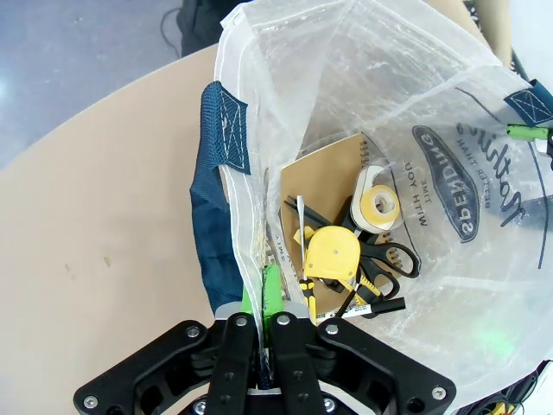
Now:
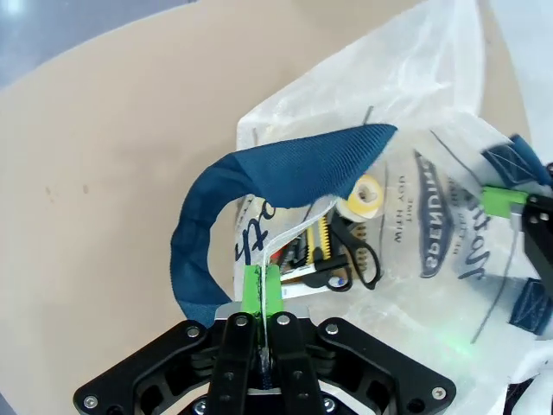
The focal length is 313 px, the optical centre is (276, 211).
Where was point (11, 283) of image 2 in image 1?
[42, 367]
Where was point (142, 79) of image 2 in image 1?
[147, 140]
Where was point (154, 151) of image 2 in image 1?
[173, 212]
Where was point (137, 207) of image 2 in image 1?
[166, 271]
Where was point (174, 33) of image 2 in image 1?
[171, 90]
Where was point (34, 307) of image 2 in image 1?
[71, 389]
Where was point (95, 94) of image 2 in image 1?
[102, 162]
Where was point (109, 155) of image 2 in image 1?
[127, 222]
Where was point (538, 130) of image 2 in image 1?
hidden
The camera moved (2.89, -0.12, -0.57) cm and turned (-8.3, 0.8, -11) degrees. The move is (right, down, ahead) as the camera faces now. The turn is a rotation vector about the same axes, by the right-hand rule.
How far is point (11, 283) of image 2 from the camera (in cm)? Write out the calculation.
In image 1: (42, 367)
Lens distortion: too large to triangulate
Depth by eye: about 33.1 cm
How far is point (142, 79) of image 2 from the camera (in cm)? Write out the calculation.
In image 1: (147, 140)
Lens distortion: too large to triangulate
Depth by eye: about 34.5 cm
